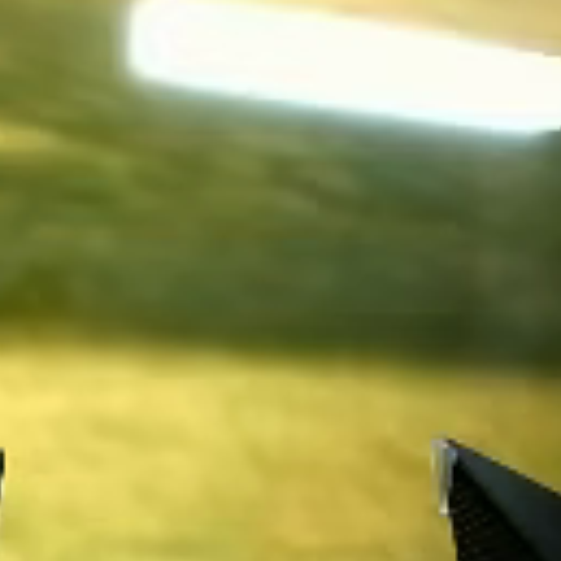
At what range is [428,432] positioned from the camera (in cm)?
45.3

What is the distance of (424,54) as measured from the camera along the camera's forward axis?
0.44 metres

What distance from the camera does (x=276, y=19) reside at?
0.42 m

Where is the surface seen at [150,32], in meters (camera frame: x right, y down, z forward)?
(-0.050, -0.096, 0.406)

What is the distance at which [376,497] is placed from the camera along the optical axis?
0.45 meters

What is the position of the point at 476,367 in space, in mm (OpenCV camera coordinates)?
(85, 38, 459)

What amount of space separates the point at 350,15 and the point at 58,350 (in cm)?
17.9

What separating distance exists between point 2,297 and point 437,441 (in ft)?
0.64

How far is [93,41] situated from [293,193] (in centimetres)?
10.0

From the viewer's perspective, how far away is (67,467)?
15.98 inches

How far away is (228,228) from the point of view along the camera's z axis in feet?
1.38

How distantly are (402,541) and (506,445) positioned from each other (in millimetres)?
63

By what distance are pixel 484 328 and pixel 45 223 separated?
19.3 cm

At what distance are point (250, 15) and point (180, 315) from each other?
122 mm

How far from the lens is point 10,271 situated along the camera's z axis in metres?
0.40

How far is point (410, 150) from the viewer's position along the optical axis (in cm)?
44.2

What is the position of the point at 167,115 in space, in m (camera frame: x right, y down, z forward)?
(-0.044, -0.065, 0.410)

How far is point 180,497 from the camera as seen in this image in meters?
0.42
